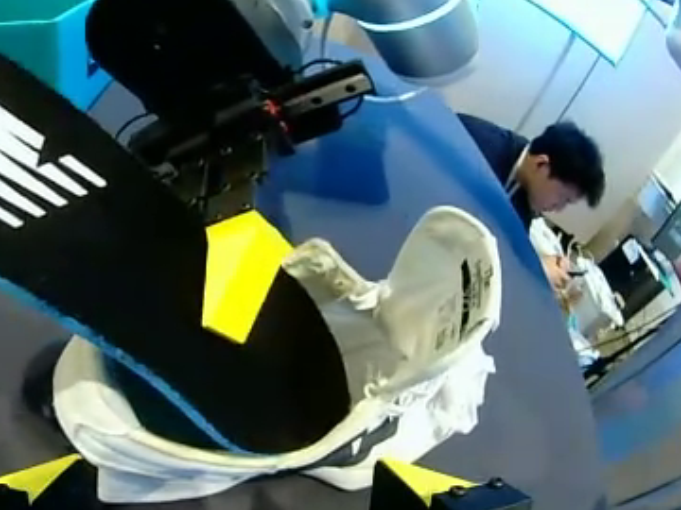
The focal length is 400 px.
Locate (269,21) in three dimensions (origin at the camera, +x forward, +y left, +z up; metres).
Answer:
(0.176, 0.027, 0.119)

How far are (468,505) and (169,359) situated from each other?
85 millimetres

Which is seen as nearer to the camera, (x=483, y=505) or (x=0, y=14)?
(x=483, y=505)

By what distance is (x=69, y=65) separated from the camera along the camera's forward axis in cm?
29.1

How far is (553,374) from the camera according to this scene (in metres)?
0.406

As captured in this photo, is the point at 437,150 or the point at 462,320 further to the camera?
the point at 437,150

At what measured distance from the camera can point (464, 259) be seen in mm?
160

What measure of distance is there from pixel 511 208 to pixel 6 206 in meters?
0.678

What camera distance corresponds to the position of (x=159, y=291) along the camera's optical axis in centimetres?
10.2

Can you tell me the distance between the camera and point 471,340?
0.431ft

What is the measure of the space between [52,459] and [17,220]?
0.179 meters

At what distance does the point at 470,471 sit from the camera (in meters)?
0.279

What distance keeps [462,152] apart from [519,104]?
1.704 m

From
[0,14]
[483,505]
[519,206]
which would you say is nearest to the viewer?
[483,505]

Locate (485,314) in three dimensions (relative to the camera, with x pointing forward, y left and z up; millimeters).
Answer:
(136, -53, -19)

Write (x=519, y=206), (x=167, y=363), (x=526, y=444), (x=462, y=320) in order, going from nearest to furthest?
(x=167, y=363), (x=462, y=320), (x=526, y=444), (x=519, y=206)

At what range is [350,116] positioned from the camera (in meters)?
0.601

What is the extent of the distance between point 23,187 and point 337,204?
14.19 inches

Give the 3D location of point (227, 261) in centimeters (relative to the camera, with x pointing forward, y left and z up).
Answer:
(12.1, 3.5, -0.2)

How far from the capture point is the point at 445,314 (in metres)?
0.164

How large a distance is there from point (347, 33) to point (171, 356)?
2.188m

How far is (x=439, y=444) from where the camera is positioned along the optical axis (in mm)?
283

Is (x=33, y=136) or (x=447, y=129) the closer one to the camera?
(x=33, y=136)
